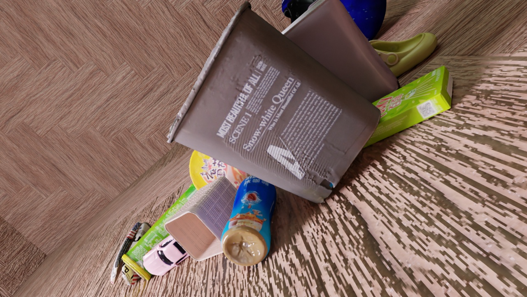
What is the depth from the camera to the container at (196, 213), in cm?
65.2
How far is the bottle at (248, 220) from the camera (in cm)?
57.7
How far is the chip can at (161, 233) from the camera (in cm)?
79.6
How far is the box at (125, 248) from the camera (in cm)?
84.6
